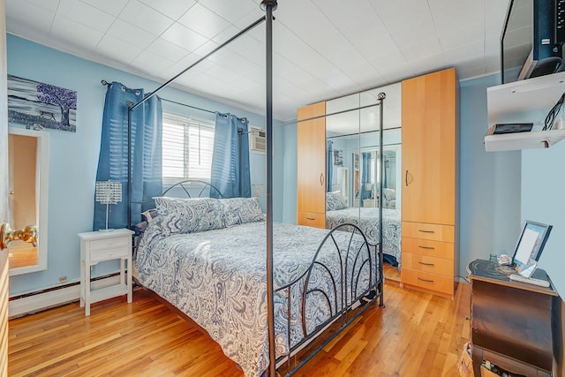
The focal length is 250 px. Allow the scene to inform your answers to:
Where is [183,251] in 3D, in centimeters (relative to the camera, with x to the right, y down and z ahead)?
(-83, 52, 207)

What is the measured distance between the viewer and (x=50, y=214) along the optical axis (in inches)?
93.4

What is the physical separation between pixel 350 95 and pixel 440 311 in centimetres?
283

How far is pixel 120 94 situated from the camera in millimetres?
2736

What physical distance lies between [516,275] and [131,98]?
12.1 feet

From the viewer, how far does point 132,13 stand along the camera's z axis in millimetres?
1917

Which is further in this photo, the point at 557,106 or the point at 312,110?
the point at 312,110

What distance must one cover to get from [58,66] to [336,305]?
332 centimetres

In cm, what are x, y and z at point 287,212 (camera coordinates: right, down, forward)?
(10, 48, 501)

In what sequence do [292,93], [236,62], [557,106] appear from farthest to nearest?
[292,93]
[236,62]
[557,106]

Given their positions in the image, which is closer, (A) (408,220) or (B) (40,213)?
(B) (40,213)

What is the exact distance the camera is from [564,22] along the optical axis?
98 centimetres

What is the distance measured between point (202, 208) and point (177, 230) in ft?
1.32

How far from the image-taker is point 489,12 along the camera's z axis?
1916 mm

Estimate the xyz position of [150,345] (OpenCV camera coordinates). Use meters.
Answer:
(-0.98, 1.16, 1.84)

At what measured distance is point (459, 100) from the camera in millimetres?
2998

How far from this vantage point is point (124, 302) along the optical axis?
8.32 feet

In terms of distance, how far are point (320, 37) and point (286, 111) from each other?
2.31 metres

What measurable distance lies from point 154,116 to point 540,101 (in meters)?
3.37

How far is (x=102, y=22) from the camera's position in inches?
79.7

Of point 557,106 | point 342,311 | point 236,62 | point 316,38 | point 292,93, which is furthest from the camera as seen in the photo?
point 292,93

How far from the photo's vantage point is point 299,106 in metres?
4.21

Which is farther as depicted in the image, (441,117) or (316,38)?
(441,117)
